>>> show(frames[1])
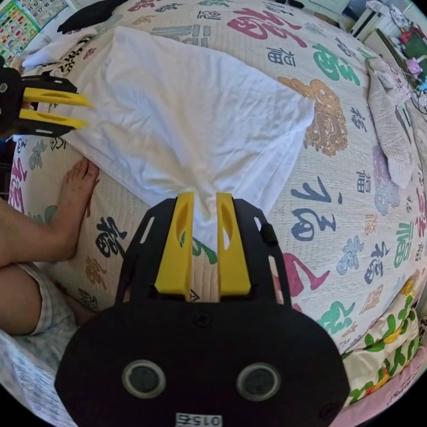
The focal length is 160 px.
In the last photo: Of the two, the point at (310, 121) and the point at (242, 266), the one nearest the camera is the point at (242, 266).
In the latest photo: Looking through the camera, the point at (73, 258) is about 10.3 in away.
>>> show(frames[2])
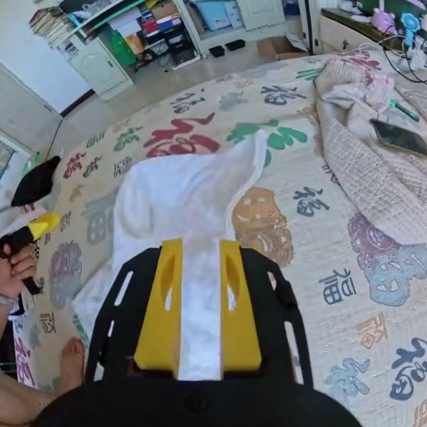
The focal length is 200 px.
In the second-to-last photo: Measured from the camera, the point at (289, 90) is 8.9 in away.
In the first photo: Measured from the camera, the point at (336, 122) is 9.3 in away.
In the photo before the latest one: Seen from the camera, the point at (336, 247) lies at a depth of 9.9 in.
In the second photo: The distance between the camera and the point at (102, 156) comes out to 23.0 in.
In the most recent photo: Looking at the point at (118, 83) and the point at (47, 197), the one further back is the point at (118, 83).
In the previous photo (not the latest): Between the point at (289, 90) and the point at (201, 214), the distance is 11.3 in.
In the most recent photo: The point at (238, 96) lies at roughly 20.5 in from the camera.
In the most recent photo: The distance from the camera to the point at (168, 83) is 61.8 in.
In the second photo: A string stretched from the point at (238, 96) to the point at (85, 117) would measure 85.2 in.
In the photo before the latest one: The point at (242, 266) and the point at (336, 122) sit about 14.1 in from each other.
